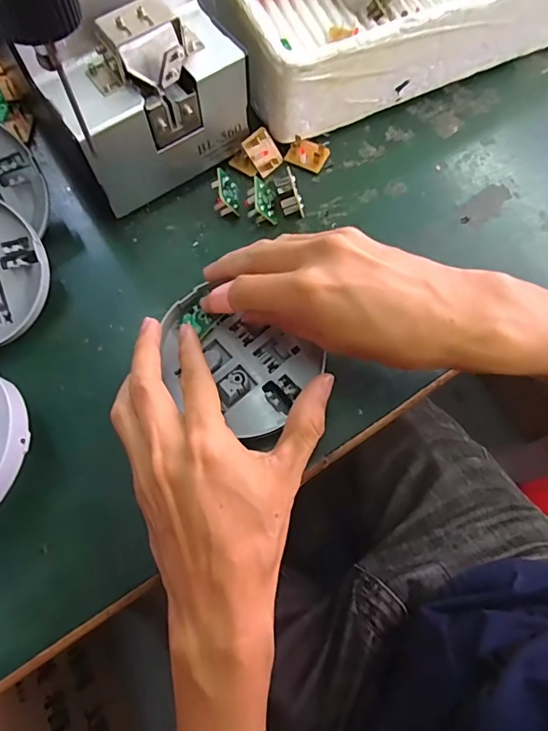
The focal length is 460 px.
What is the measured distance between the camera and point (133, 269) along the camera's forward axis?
33.4 cm

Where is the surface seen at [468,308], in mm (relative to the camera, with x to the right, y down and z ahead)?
(98, -29, 232)

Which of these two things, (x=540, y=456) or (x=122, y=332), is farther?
(x=540, y=456)

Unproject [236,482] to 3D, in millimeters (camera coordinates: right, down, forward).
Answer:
(-19, 58, 228)

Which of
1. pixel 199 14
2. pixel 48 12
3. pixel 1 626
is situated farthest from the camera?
pixel 199 14

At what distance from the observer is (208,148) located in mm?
340

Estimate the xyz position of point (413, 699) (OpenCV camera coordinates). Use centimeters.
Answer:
(10.3, 24.7, 34.1)

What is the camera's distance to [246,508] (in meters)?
0.230

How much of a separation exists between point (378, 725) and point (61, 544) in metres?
0.284

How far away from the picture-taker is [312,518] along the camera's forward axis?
101.0 cm

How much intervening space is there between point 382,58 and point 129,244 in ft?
0.729

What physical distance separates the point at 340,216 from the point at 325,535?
0.814 m

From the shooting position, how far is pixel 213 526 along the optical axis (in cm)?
22.3

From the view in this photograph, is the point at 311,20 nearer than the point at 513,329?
No

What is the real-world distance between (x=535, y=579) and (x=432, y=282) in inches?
13.01

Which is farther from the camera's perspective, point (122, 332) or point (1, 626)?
point (122, 332)

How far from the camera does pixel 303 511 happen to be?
1016 mm

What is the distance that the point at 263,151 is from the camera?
34.8 centimetres

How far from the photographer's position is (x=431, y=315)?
0.750ft

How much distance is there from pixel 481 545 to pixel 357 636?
0.147 meters

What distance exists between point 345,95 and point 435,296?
19.9cm

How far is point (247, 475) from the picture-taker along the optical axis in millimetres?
233

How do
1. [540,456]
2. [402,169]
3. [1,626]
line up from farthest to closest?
[540,456] > [402,169] > [1,626]
